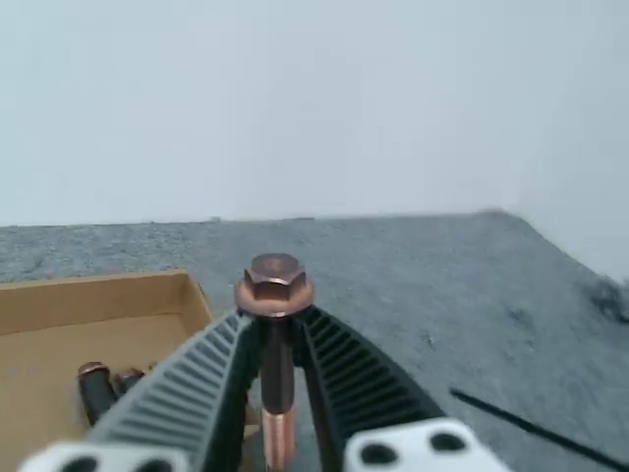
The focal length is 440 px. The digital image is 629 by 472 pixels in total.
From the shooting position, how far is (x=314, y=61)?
0.455 m

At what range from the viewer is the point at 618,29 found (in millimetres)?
608

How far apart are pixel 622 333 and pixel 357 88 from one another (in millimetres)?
424

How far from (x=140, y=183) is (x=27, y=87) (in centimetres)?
12.3

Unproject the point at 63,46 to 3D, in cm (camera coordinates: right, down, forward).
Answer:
(-19.5, -14.9, 34.6)

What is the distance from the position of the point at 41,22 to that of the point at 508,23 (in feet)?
1.660

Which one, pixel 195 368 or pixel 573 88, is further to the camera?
pixel 573 88

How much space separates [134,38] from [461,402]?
401mm

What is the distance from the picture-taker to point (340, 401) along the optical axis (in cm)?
8.4

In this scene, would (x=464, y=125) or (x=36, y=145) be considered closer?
(x=36, y=145)

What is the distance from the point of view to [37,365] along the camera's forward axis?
11.30 inches

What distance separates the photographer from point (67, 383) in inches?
11.15

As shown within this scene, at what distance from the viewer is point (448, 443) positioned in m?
0.074

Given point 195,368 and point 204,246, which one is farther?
point 204,246

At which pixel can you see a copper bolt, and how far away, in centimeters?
(273, 287), 10.8 centimeters

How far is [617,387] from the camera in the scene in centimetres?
43.3

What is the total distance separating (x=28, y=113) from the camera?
1.182 feet

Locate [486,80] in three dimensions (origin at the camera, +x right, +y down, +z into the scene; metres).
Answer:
(0.228, -0.207, 0.585)
